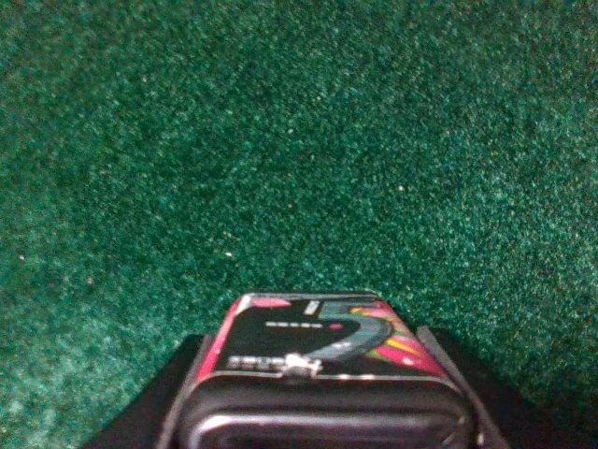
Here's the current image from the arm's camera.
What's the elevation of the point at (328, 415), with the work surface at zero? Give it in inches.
2.9

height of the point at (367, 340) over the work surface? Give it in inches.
2.0

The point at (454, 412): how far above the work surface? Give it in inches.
2.9

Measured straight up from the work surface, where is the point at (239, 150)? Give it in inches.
0.0

